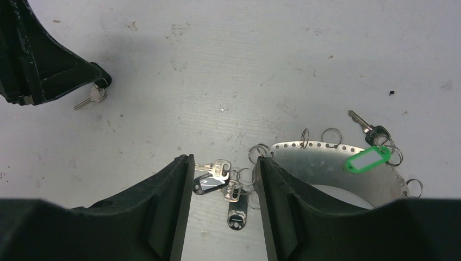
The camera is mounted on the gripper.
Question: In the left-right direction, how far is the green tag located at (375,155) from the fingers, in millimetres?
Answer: Approximately 164 mm to the right.

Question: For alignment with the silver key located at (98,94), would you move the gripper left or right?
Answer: Pretty sure it's left.

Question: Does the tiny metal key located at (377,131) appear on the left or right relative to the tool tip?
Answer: Should be right.

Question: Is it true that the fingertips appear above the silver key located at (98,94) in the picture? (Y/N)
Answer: N.

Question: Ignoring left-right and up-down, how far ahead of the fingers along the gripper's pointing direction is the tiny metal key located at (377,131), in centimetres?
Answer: 8.8 cm ahead.

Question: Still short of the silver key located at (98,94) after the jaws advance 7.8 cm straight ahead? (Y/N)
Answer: Y

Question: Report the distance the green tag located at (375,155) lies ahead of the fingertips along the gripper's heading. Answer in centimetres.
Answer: Still 6.2 cm.

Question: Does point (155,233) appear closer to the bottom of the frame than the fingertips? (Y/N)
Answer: Y.

